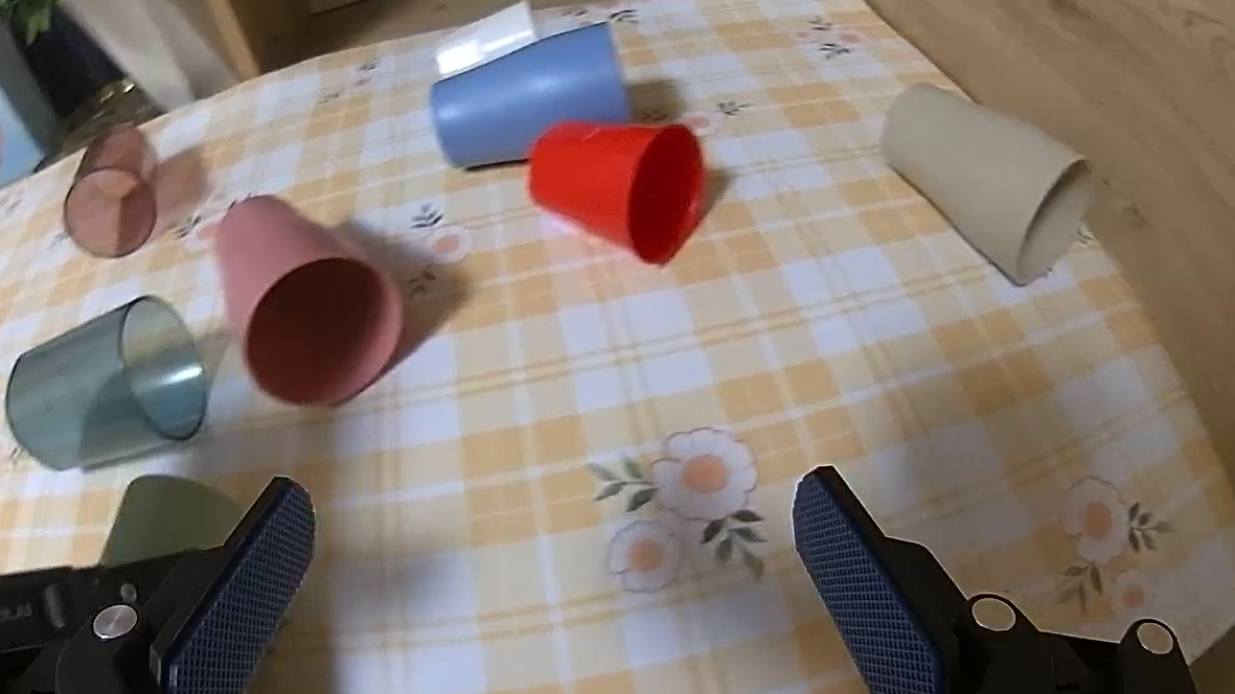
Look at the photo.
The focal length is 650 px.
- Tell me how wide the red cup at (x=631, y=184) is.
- 5.2 cm.
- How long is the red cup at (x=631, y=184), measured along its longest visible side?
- 8.3 cm.
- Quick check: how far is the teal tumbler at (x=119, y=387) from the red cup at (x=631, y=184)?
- 23.3 cm.
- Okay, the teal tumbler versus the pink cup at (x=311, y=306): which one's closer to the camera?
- The teal tumbler.
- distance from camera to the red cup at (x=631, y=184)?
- 26.2 cm.
